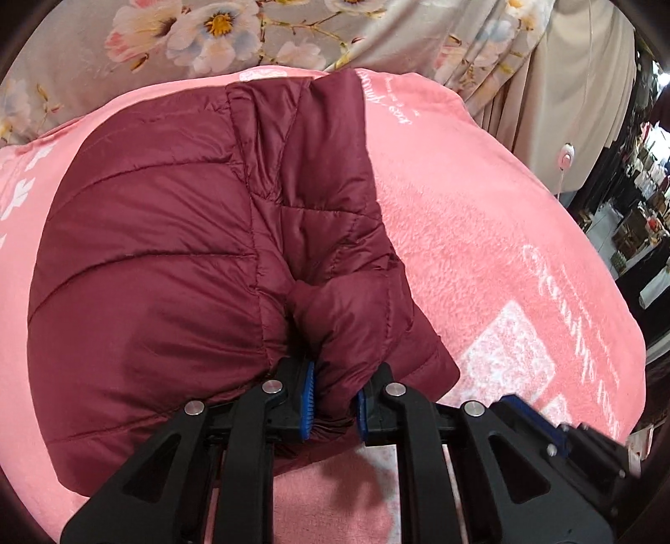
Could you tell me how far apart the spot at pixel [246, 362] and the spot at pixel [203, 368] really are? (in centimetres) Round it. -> That's roughly 2 centimetres.
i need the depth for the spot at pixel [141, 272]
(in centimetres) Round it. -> I'd say 11 centimetres.
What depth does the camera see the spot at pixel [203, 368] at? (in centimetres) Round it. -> Approximately 10 centimetres.
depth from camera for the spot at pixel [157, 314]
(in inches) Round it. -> Estimated at 4 inches.
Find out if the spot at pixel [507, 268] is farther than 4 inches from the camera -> Yep
